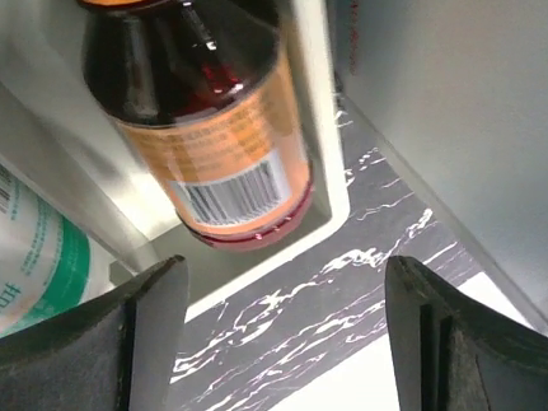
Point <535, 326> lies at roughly 4.9 inches from the camera.
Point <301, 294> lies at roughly 12.8 inches from the camera.
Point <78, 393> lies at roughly 2.9 inches from the camera.
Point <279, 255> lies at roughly 7.4 inches from the camera.
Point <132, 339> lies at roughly 3.8 inches from the camera.
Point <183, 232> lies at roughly 7.8 inches from the camera.
